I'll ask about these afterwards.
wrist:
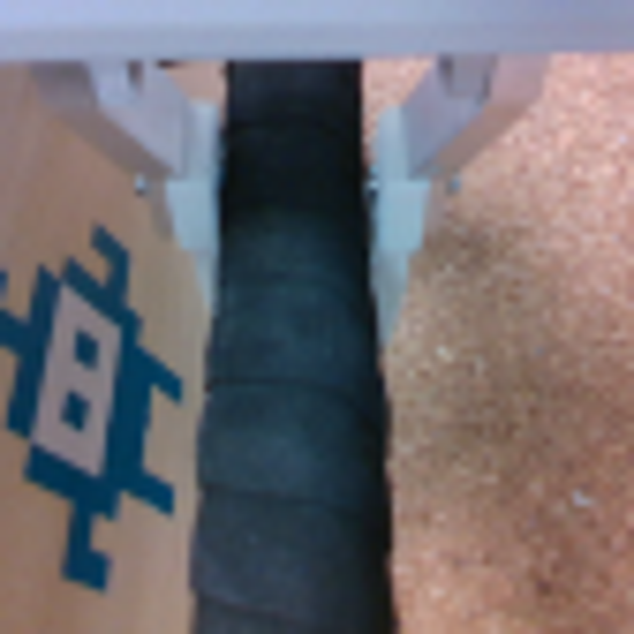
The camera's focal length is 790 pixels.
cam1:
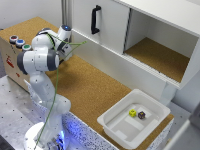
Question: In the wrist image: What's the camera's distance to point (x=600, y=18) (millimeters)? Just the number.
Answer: 81

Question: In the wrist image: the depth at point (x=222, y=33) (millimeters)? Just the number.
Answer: 82

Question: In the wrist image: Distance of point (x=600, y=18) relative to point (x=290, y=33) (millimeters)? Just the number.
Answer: 31

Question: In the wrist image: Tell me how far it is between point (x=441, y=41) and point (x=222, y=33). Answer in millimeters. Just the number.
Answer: 23

